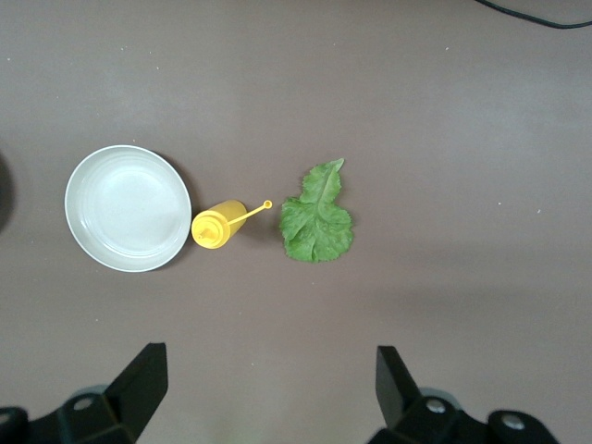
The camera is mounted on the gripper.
From the camera, how far is the lettuce leaf at (317, 215)? Roughly is fine.
22 inches.

distance camera pixel (512, 309)
Roughly is fine.
23 inches.

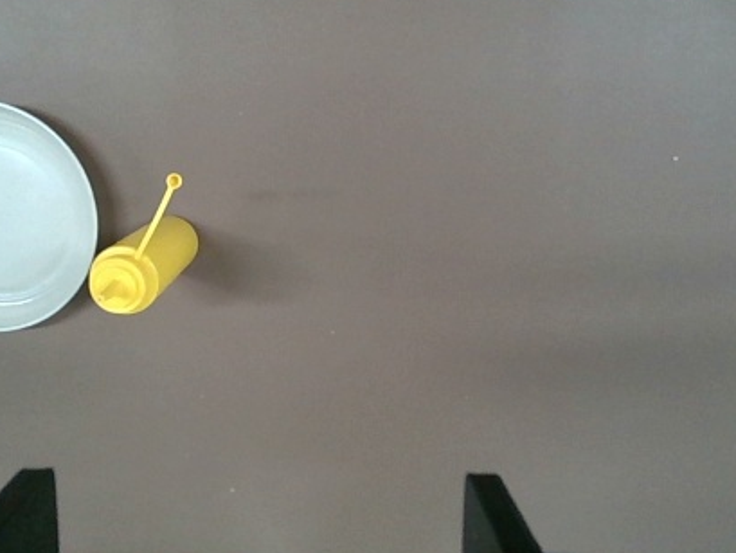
From the camera, how far is pixel (279, 332)? Roughly is fine.
24 inches.

distance camera the mustard bottle at (146, 271)
Roughly is fine.
18 inches.

